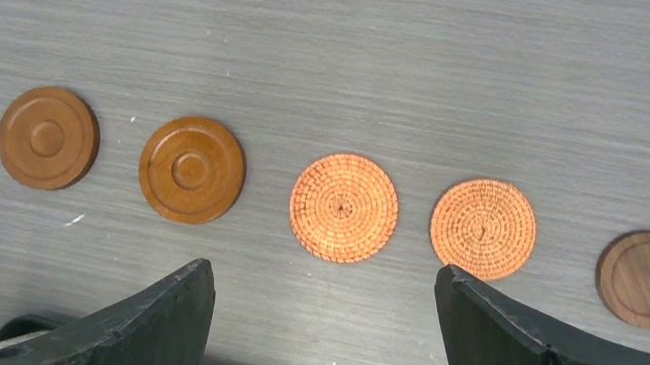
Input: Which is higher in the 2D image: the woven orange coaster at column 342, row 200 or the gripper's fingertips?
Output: the woven orange coaster at column 342, row 200
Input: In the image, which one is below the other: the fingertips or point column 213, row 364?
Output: point column 213, row 364
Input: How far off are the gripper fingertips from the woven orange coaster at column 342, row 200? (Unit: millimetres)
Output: 296 millimetres
